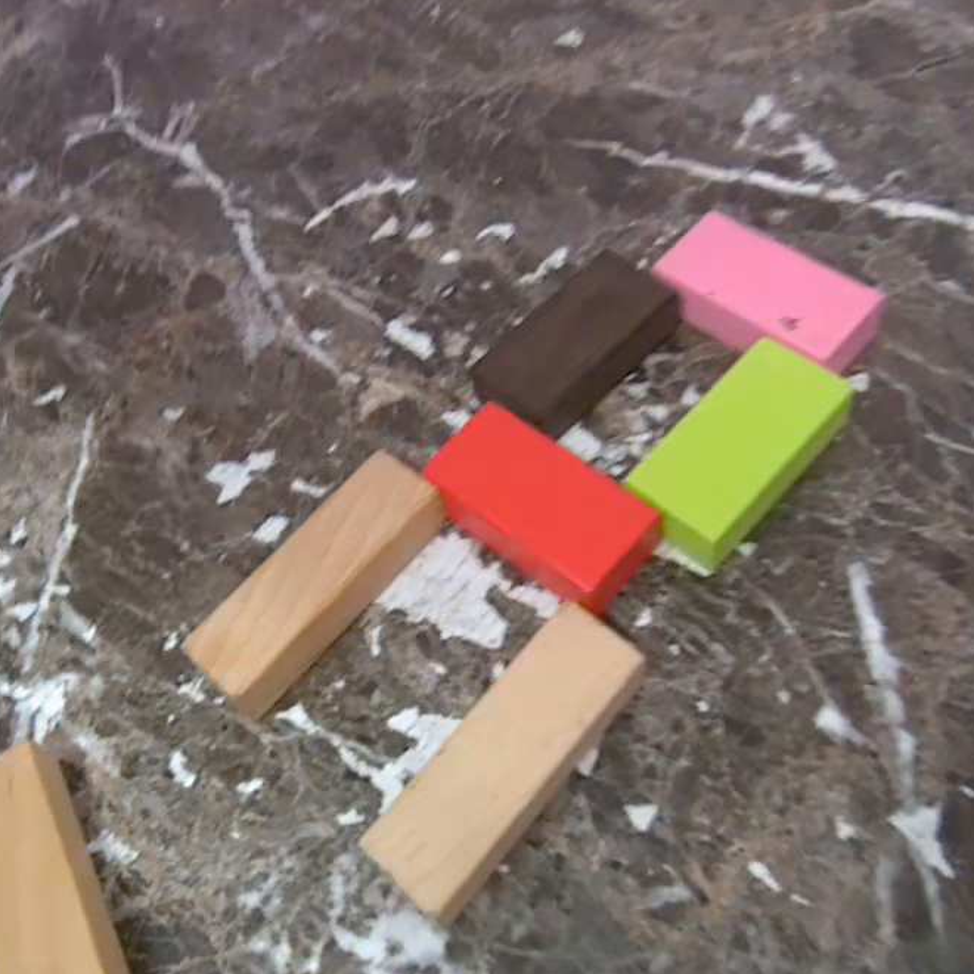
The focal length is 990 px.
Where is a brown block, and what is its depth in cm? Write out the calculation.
Location: (304, 593)
Edges: (219, 683), (422, 480)
Size in pixels = √((422 − 219)² + (683 − 480)²) = 287 px
True size ≈ 7.4 cm
Depth = focal length × true size ÷ size in pixels = 990 × 7.4 ÷ 287 = 25.5 cm
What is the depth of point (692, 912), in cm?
22.1
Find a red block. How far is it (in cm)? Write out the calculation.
Location: (532, 502)
Edges: (450, 441), (633, 573)
Size in pixels = √((633 − 450)² + (573 − 441)²) = 226 px
True size ≈ 6.2 cm
Depth = focal length × true size ÷ size in pixels = 990 × 6.2 ÷ 226 = 27.2 cm
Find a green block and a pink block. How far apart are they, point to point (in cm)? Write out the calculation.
Green block: pixel (747, 440), depth ≈ 26.3 cm
Pink block: pixel (757, 292), depth ≈ 28.8 cm
Offset in the image plane ≈ 4.4 cm
Depth offset = 28.8 − 26.3 = 2.5 cm
Total distance = √(offset in the image plane² + depth offset²) = √(4.4² + 2.5²) = 5.1 cm
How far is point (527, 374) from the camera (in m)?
0.286
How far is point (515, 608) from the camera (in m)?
0.266
